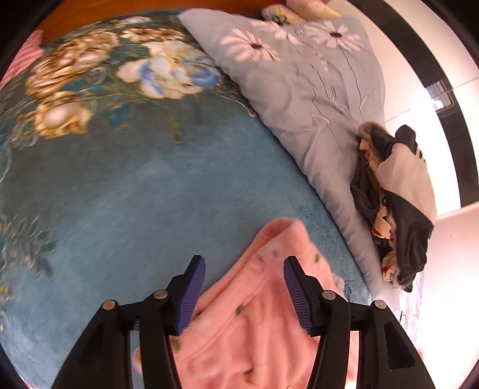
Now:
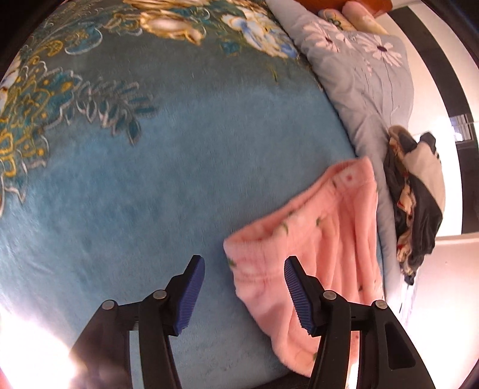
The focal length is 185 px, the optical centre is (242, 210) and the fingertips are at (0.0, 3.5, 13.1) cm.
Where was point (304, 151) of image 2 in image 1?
[220, 224]
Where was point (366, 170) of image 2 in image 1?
[294, 244]
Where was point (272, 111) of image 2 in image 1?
[168, 189]
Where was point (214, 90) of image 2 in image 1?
[97, 196]
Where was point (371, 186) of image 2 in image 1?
[305, 259]
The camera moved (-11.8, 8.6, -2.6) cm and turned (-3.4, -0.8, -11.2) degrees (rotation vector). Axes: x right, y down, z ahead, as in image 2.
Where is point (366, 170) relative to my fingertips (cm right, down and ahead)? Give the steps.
In image 1: (294, 244)
Lens distortion: too large to triangulate
Depth by eye ≈ 21.1 cm
Right of the camera ≈ 17.4 cm
Down from the camera ≈ -5.6 cm
From the fingertips = (right, down, depth) - fingertips = (17.4, -5.6, 21.1) - (0.0, 3.5, 13.1) = (17.4, -9.1, 8.0) cm
Between the fingers? no
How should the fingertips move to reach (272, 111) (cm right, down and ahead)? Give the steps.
In image 1: (168, 189)
Lens distortion: too large to triangulate
Depth by eye ≈ 22.7 cm
Right of the camera ≈ 4.1 cm
Down from the camera ≈ -13.7 cm
From the fingertips = (right, down, depth) - fingertips = (4.1, -13.7, 22.7) - (0.0, 3.5, 13.1) = (4.1, -17.2, 9.6) cm
Between the fingers? no
